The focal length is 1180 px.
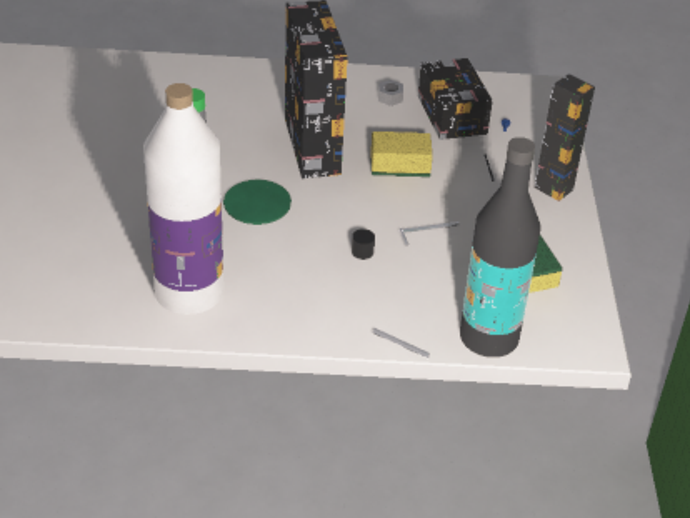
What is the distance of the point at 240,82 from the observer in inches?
74.20

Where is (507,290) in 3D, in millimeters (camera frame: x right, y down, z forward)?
(192, 37, 1386)

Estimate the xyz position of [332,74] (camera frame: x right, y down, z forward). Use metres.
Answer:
(-0.017, -0.252, 1.594)

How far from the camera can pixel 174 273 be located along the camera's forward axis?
1453mm

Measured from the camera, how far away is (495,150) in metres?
1.779

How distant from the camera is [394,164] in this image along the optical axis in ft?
5.597

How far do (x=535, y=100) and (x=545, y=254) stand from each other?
0.413 meters

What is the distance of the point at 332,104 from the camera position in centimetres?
162.8

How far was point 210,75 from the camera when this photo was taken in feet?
6.217

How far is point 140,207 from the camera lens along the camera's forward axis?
64.83 inches

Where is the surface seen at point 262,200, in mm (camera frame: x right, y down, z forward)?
(-116, -83, 1662)

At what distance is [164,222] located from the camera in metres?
1.401

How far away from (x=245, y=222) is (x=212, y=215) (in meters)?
0.220

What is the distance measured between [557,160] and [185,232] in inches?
22.09

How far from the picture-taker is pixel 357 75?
6.279 ft

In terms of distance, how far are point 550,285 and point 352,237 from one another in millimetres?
271
